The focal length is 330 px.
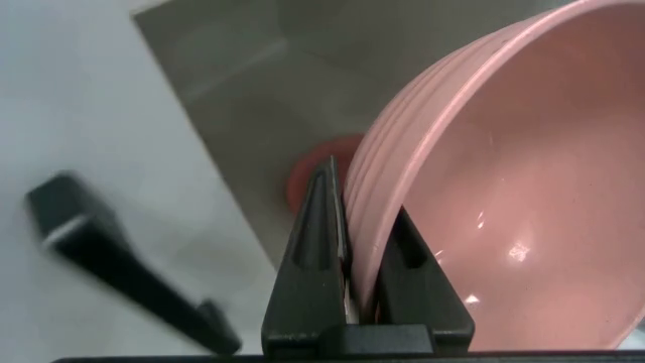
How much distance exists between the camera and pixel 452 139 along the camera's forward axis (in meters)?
0.14

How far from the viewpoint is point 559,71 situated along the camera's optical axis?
0.12 metres

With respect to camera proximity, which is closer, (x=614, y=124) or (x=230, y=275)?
(x=614, y=124)

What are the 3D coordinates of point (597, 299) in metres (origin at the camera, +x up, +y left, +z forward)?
(-0.046, -0.114, 0.136)

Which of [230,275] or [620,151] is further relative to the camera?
[230,275]

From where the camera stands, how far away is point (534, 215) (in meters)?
0.15

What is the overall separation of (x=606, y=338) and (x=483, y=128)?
0.315 feet

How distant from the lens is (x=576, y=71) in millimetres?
113

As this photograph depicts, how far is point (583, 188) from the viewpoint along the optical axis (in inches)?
5.53

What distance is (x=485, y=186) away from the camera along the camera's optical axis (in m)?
0.15

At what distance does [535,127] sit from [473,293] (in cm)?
7.7

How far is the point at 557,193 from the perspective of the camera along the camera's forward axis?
14.6 cm

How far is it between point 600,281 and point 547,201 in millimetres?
38

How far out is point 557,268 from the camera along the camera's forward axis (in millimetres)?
146

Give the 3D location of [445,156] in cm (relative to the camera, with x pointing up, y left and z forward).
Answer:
(1.3, -5.3, 14.1)

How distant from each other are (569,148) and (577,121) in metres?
0.01

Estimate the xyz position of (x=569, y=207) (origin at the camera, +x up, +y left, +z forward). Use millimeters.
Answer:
(-8, -109, 144)

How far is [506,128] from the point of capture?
0.14 meters

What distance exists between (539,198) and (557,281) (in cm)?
3.7

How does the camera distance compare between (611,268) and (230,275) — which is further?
(230,275)
